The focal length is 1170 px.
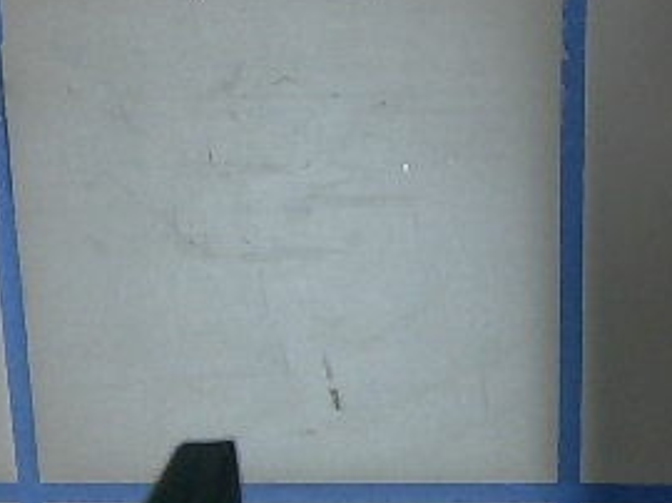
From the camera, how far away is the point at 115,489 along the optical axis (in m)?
0.540

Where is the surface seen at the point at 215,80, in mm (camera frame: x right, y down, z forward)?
(-49, -70, 486)

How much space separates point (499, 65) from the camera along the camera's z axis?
1.528ft

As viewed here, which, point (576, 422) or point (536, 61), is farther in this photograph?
point (576, 422)

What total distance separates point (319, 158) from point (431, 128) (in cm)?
4.8

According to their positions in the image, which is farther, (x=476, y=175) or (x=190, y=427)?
(x=190, y=427)

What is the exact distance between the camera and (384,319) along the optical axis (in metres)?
0.501

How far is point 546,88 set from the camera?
465 millimetres

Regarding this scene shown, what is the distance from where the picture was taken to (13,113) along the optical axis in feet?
1.650

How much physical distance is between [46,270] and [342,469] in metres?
0.153

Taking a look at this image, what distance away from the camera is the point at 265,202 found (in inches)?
19.53

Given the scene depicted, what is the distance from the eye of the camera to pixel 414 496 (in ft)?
1.707

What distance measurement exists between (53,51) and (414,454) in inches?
8.96

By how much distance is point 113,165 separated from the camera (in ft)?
1.647

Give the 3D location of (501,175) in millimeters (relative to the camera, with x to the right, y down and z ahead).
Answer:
(68, -31, 477)

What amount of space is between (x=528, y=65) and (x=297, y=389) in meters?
0.172

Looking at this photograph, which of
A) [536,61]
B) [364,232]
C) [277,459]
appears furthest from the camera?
[277,459]

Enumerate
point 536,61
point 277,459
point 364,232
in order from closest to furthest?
point 536,61
point 364,232
point 277,459

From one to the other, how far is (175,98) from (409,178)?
3.99 inches

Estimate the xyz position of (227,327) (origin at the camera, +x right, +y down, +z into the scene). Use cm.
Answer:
(-4.5, 3.2, 51.3)

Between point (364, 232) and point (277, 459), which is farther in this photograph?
point (277, 459)

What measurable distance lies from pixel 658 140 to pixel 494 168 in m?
0.069

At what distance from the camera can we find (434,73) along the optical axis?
47.1cm
